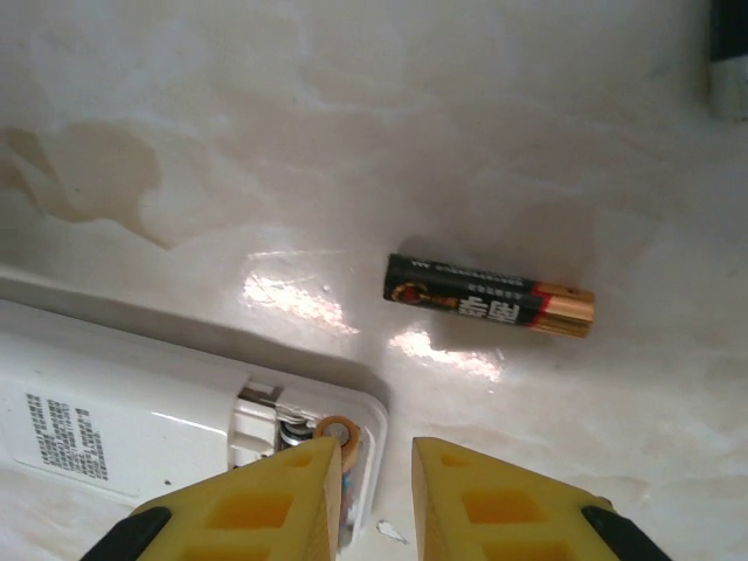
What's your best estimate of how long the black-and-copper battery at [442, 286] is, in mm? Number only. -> 42
